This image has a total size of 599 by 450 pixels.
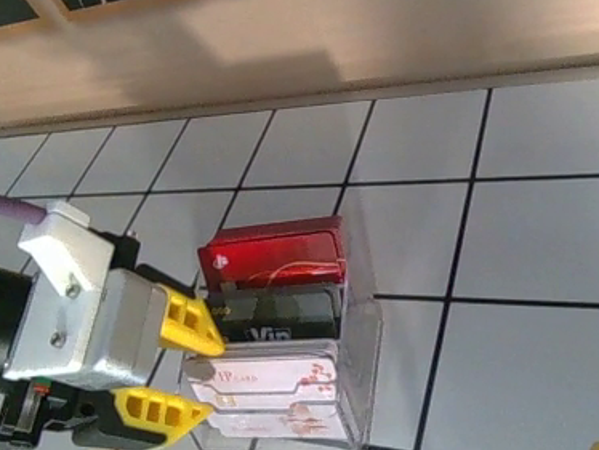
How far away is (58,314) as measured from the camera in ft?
0.831

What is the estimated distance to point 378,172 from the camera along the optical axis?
1.601 ft

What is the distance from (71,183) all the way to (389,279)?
0.383m

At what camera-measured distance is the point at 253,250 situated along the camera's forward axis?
378mm

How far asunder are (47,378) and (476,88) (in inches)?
15.06

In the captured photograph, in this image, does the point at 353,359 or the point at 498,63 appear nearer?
the point at 353,359

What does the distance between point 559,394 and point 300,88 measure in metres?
0.391

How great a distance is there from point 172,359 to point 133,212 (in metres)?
0.179

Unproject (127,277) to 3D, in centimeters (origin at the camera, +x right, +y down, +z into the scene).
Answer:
(-6.8, 2.1, 25.6)

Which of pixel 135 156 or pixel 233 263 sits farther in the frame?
pixel 135 156

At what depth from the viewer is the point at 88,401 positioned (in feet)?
0.922

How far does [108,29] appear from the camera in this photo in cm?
64.3

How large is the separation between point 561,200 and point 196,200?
0.987ft

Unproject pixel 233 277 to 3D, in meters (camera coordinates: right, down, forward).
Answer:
(-0.040, 0.032, 0.389)

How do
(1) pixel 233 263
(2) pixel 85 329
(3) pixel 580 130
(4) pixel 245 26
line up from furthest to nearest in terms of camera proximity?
(4) pixel 245 26 > (3) pixel 580 130 > (1) pixel 233 263 > (2) pixel 85 329

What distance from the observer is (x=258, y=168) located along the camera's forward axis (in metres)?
0.548

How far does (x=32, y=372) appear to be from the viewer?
254mm

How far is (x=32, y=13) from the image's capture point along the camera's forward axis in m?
0.658

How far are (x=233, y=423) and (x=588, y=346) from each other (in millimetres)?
205

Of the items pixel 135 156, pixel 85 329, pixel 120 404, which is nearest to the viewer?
pixel 85 329

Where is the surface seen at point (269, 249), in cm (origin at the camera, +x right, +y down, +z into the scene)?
(-1.7, 1.4, 37.4)

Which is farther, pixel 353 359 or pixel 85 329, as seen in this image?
pixel 353 359

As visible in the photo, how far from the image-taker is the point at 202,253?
1.289 feet
